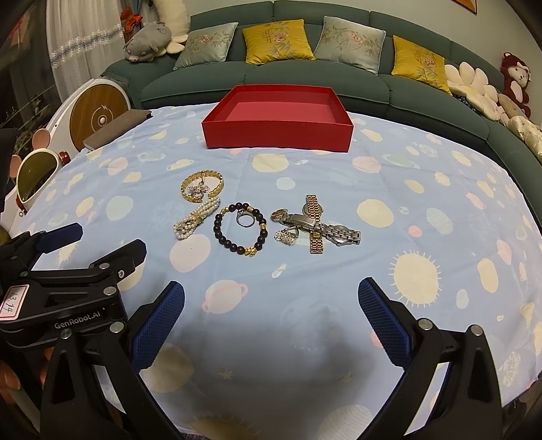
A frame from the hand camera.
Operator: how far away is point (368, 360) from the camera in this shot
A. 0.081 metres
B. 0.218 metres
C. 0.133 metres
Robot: C. 0.133 metres
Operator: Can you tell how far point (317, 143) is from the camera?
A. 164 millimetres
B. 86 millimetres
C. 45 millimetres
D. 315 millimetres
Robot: D. 315 millimetres
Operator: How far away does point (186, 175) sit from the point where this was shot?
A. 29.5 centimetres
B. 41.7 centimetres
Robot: A. 29.5 centimetres
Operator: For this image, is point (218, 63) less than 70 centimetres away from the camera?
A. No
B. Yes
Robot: A. No
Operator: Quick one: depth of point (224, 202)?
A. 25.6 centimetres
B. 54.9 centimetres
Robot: A. 25.6 centimetres
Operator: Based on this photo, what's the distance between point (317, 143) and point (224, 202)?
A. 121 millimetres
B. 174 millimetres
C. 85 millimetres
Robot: B. 174 millimetres
